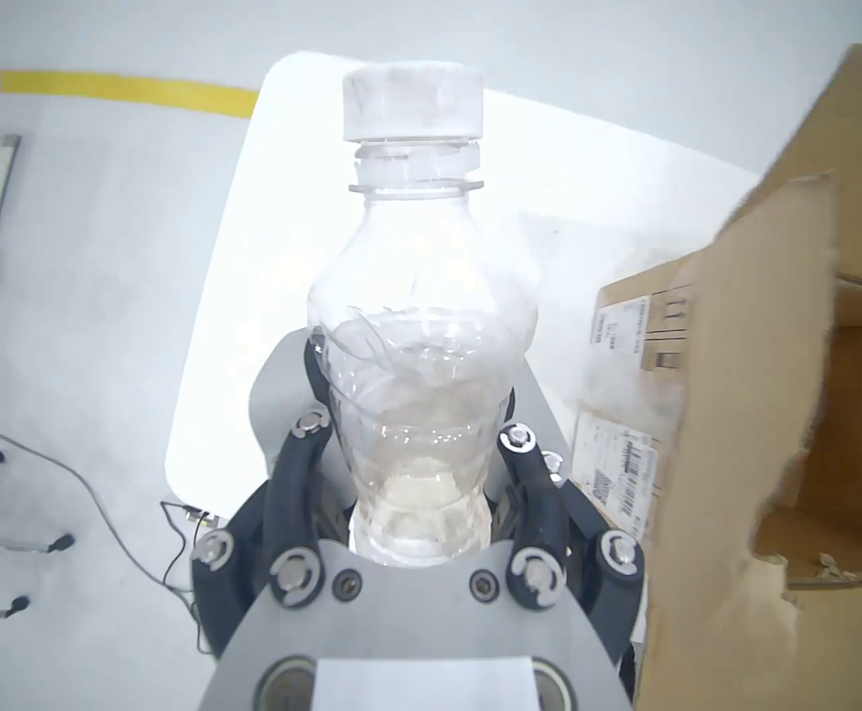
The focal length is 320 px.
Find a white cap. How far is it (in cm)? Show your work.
Position in the image: (399, 99)
Edge pixels: (412, 61), (413, 137)
Apparent size = sqrt((413 - 412)^2 + (137 - 61)^2) = 76 px
Real size: about 1.6 cm
Depth = focal length * real size / apparent size = 320 * 1.6 / 76 = 6.7 cm
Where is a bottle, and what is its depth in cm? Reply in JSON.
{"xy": [423, 314], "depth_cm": 8.1}
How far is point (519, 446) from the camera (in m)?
0.088
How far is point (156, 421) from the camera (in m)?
1.026
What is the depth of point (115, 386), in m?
1.027
